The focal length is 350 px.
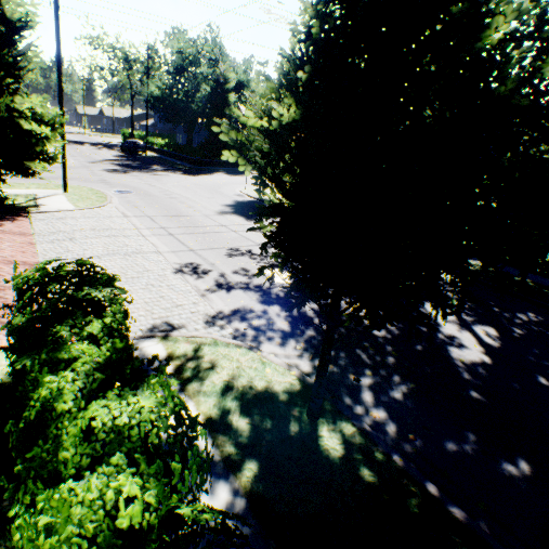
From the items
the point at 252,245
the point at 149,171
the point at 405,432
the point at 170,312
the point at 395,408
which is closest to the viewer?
the point at 405,432

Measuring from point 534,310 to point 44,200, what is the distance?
18501 mm

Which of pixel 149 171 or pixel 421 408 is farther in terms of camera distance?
pixel 149 171

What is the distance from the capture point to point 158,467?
6.90 ft

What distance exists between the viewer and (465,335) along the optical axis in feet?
28.2

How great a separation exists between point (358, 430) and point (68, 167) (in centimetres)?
2769

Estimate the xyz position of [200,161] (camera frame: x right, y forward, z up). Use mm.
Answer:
(-7921, 35550, 12065)

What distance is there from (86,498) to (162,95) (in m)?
43.1

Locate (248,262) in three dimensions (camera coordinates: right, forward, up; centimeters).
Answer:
(-86, 1100, 41)

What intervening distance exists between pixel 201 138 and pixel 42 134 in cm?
4400

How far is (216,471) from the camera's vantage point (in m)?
4.23

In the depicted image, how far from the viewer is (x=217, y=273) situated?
32.2 ft

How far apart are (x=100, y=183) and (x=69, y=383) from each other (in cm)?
2057

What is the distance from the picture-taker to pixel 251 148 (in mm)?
3450

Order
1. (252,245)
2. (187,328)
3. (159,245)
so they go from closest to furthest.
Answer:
(187,328)
(159,245)
(252,245)

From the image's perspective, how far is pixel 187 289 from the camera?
8.59 metres

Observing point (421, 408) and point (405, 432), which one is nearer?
point (405, 432)

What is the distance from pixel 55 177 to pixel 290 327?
20272mm

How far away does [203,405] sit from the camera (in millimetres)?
5111

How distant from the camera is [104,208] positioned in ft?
48.4

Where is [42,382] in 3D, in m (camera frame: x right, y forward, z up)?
(-2.00, 2.91, -0.92)

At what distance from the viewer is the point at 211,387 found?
5.48 meters
